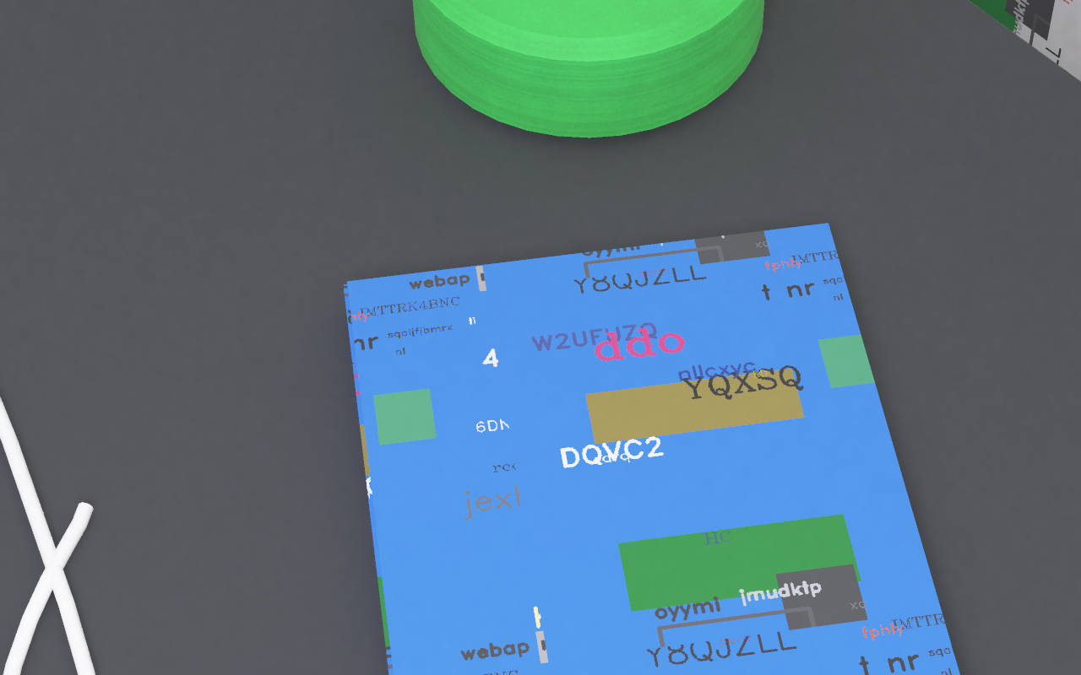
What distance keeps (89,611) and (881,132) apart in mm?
235

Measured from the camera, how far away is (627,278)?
1.881ft

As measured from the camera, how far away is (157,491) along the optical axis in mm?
550

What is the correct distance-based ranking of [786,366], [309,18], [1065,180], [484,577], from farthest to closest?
[309,18] > [1065,180] > [786,366] > [484,577]

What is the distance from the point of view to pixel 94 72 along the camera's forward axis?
2.091ft

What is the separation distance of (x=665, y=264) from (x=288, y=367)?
0.306ft

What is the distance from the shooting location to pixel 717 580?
0.52 meters

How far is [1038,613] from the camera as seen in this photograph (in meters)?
0.52

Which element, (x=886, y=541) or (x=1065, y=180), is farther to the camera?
(x=1065, y=180)

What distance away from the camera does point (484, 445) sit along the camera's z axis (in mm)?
543

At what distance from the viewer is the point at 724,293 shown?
1.870ft

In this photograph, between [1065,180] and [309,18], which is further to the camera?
[309,18]

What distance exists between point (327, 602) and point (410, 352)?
6.5 centimetres

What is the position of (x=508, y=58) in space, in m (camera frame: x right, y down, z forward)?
(-0.008, -0.069, 0.597)

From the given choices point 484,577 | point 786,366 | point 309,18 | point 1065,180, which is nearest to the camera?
point 484,577

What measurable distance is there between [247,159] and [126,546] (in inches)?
4.74

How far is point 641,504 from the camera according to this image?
0.53 m

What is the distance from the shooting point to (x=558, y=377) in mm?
555

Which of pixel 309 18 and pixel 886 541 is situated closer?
pixel 886 541

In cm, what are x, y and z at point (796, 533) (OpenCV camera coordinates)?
(5.6, 4.3, 52.6)

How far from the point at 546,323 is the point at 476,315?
17 millimetres

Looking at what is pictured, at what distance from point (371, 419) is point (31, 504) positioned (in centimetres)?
7.9

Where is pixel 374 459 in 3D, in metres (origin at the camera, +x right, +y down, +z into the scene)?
(-0.037, 0.027, 0.541)
